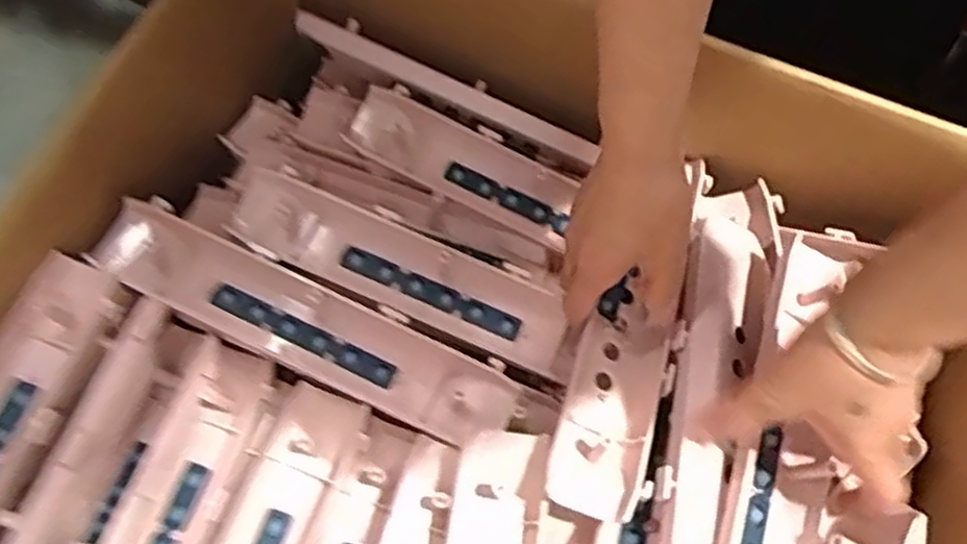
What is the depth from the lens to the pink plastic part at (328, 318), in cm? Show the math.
Edge pixels: (109, 232), (506, 427)
Real size across the line of sight ≈ 27.5 cm
Size in the image = sqrt((506 - 109)^2 + (427 - 232)^2) = 442 px
Focal length ≈ 760 px
Distance from the camera = focal length * real size / size in the image = 760 * 27.5 / 442 = 47.3 cm
